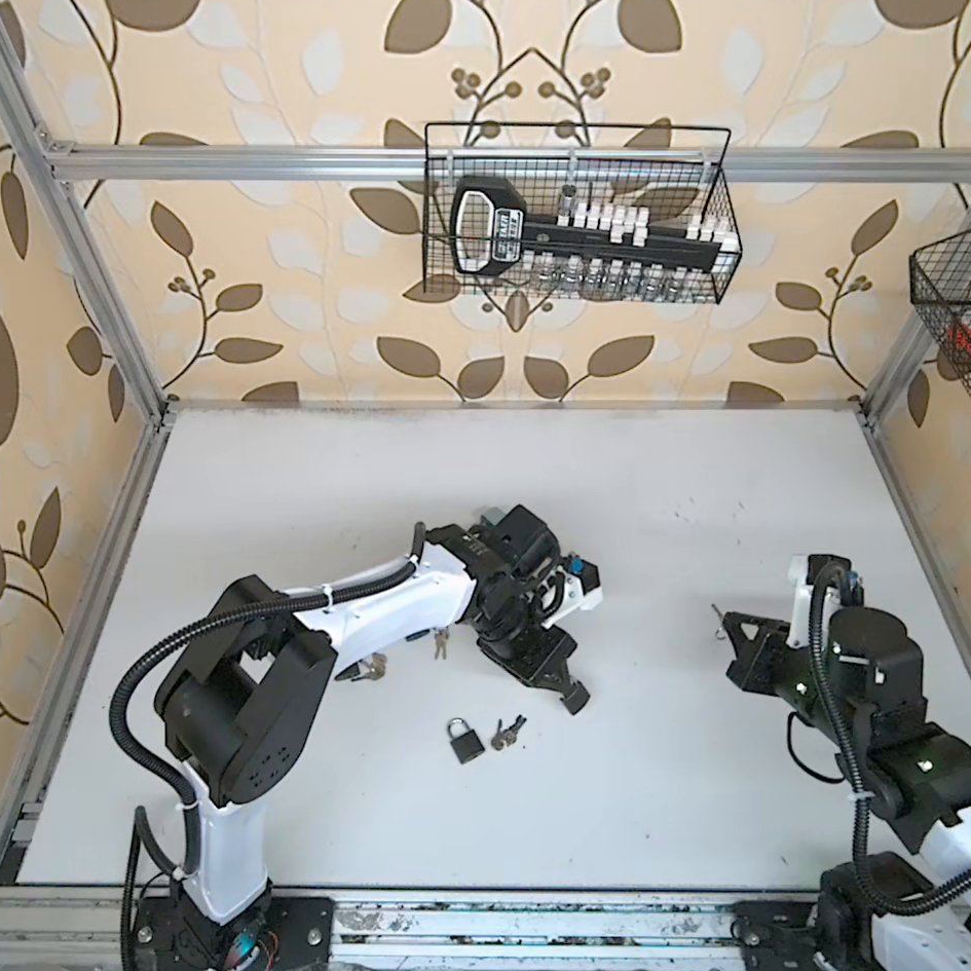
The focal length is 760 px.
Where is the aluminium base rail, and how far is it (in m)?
(645, 945), 0.759 m
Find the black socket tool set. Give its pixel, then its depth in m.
(491, 227), 0.858 m
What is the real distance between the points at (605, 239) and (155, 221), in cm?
61.0
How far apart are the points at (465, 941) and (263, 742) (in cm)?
42.9
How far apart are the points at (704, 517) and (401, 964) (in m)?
0.681
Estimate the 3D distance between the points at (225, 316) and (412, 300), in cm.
28.5
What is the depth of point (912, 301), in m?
0.911
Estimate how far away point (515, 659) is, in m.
0.782
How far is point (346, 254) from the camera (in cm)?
105.4
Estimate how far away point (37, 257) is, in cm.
94.5
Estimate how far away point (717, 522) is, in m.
1.084
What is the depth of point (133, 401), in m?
1.230
